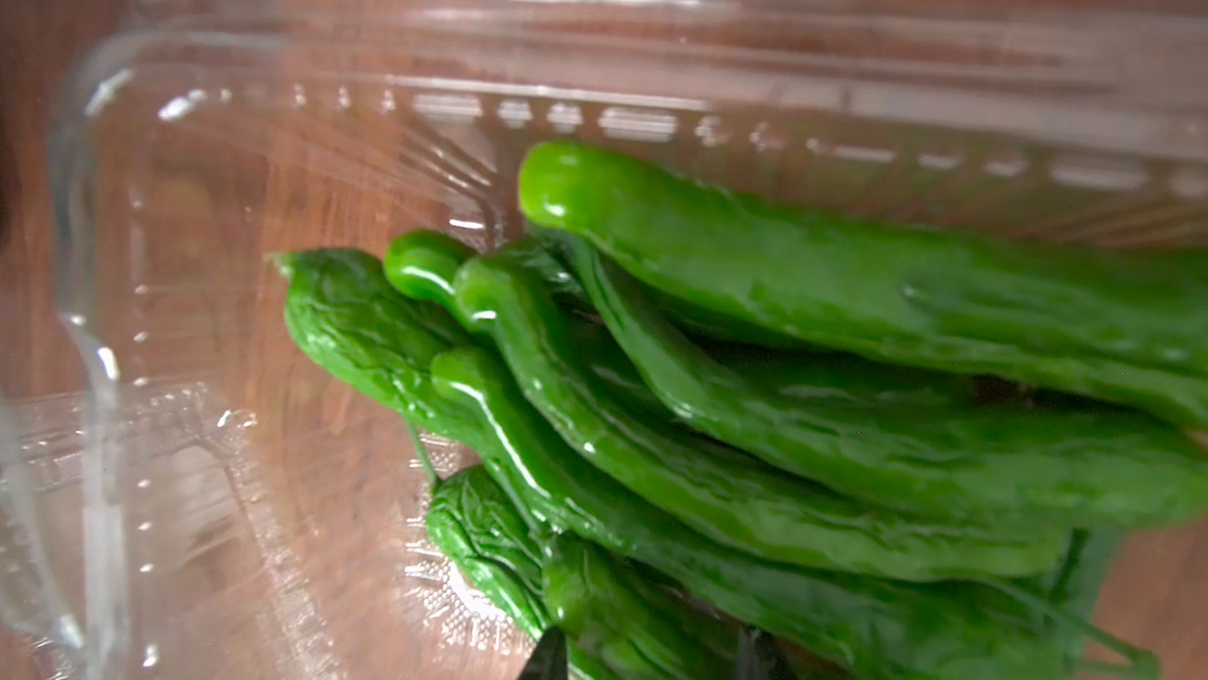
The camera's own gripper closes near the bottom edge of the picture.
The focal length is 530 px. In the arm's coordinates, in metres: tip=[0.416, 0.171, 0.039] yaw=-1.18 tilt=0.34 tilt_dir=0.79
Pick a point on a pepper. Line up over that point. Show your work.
Pepper: pixel (808, 270)
Spot straight below the gripper: (669, 663)
Error right in the image: about 0.020 m
Error up in the image: about 0.065 m
Image right, in the arm's axes = (cos(yaw), sin(yaw)) = (cos(-1.18), sin(-1.18)) = (0.381, -0.925)
Image up, in the arm's axes = (-sin(yaw), cos(yaw)) = (0.925, 0.381)
Move = error right * image right + error up * image up = 0.020 * (0.381, -0.925) + 0.065 * (0.925, 0.381) = (0.068, 0.006) m
Goal = tip + move = (0.416, 0.171) + (0.068, 0.006) = (0.484, 0.177) m
Length of the move = sqrt(0.068^2 + 0.006^2) = 0.068 m
Lined up already (within 0.02 m)? 0.068 >= 0.02, so no
